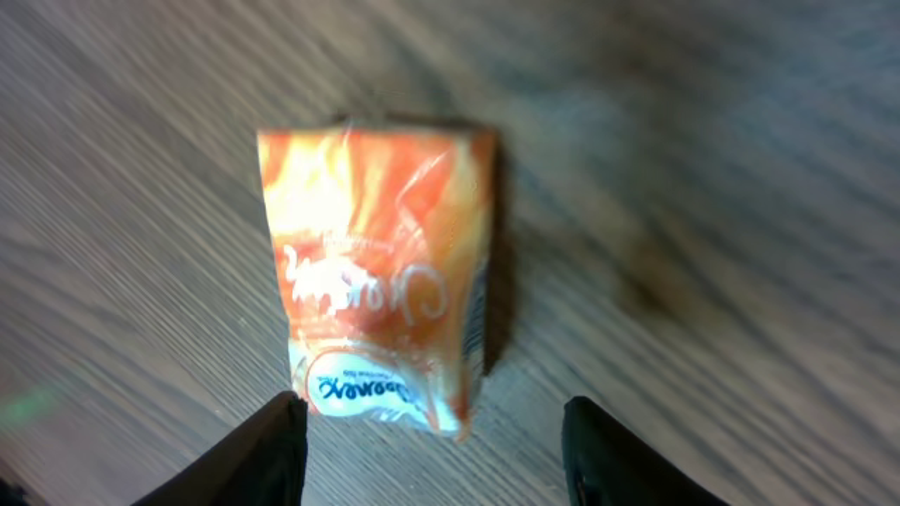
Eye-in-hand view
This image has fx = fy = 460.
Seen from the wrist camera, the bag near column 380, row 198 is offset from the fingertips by 0.5 in left.
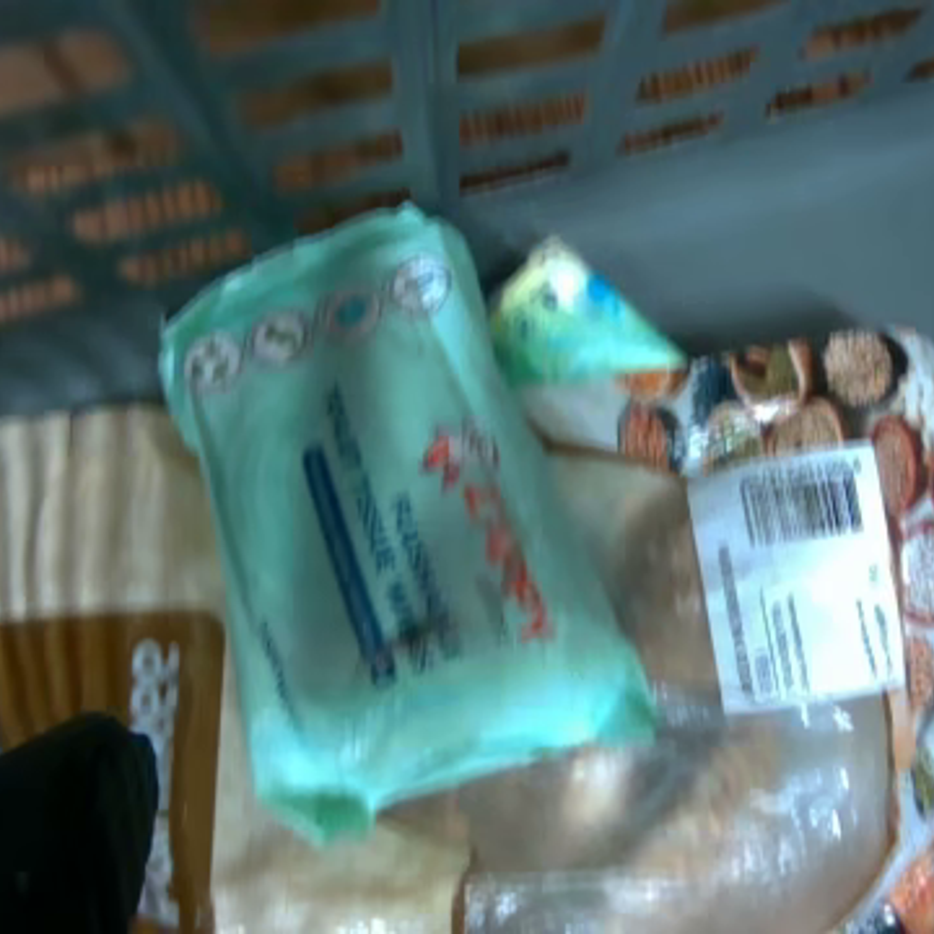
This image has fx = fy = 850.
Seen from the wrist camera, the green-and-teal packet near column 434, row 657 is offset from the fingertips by 0.7 in left.
